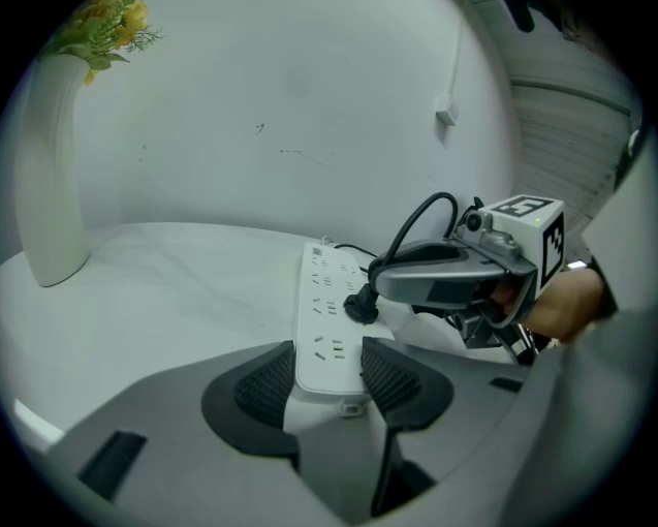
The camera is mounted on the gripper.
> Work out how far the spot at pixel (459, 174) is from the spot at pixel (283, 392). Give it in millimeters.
Just about 960 millimeters.
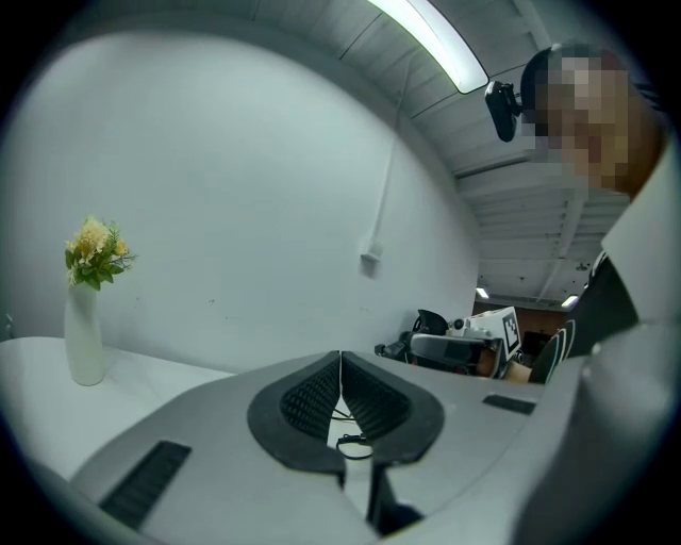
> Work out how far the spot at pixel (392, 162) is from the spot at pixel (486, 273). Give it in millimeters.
Just about 4236 millimeters.
